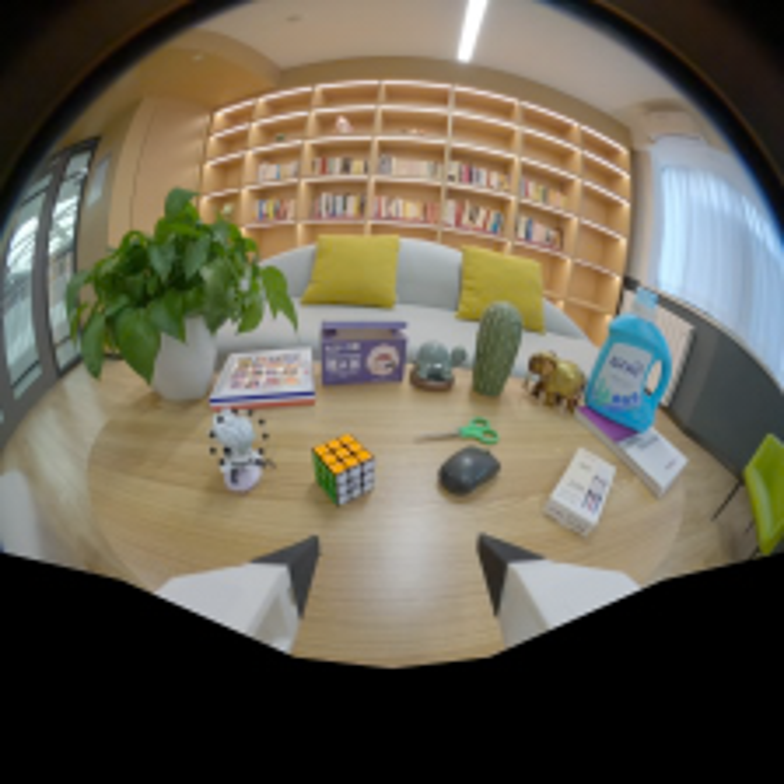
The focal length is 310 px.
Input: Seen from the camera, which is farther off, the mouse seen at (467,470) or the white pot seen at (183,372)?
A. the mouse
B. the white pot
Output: B
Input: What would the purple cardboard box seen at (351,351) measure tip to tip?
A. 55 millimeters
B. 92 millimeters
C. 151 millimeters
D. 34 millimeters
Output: C
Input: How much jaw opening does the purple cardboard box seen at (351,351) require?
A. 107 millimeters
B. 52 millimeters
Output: A
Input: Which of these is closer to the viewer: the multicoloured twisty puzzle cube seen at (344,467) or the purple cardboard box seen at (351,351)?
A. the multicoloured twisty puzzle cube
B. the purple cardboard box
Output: A
